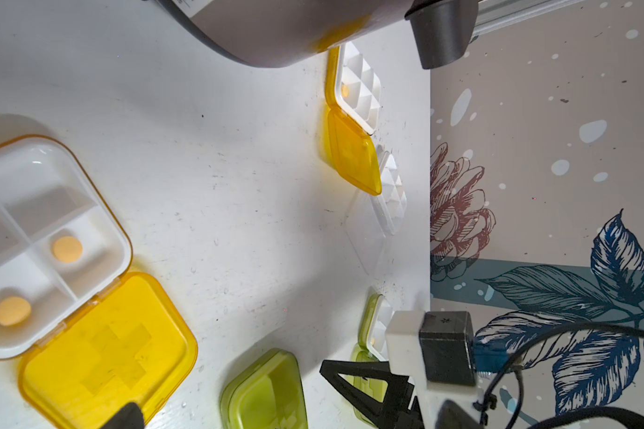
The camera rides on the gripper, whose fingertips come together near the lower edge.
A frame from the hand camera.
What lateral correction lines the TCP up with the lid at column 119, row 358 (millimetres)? 89 millimetres left
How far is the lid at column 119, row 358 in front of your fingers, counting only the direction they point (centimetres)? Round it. 6 centimetres
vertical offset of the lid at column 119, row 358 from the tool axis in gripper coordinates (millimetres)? 42 millimetres down
